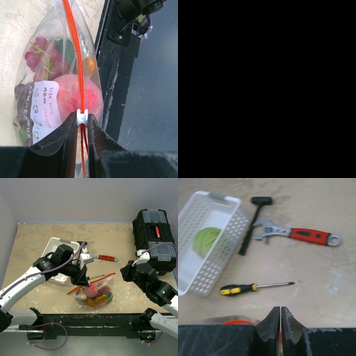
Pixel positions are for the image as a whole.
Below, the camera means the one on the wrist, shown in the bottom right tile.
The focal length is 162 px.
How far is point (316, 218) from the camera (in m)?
0.440
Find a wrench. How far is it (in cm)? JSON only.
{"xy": [300, 235], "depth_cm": 41.9}
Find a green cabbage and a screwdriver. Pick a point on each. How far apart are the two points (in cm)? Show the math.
Green cabbage: at (207, 240), depth ≈ 42.7 cm
Screwdriver: at (248, 287), depth ≈ 41.0 cm
Difference in the image plane ≈ 16.8 cm
Depth difference = 42.7 − 41.0 = 1.7 cm
Distance = √(difference in the image plane² + depth difference²) = √(16.8² + 1.7²) = 16.9 cm
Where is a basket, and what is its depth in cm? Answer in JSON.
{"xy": [222, 198], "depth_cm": 47.0}
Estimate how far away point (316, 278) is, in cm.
38.1
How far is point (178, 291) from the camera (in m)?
0.397
